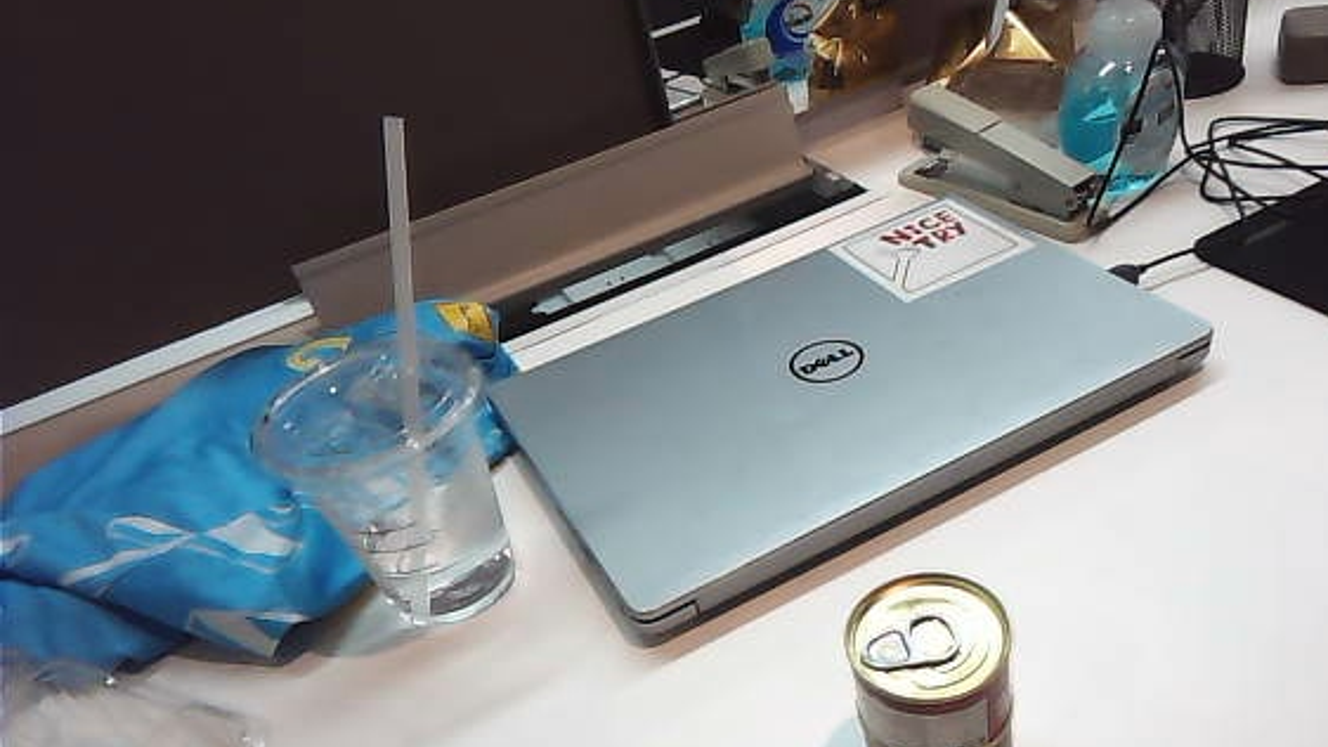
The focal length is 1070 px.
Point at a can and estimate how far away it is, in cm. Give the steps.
Pixel: (927, 637)
Edges: (856, 699), (1009, 694)
Span in pixels = sqrt((1009 - 856)**2 + (699 - 694)**2) = 153 px
Actual span ~ 5.0 cm
Distance = focal length * actual span / span in pixels = 1070 * 5.0 / 153 = 35.0 cm
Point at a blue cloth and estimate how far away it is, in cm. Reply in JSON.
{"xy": [154, 540], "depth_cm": 51.4}
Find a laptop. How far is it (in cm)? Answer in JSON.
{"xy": [743, 433], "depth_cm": 53.5}
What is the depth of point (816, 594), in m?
0.474
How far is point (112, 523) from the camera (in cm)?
52.8
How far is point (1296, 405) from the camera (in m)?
0.515
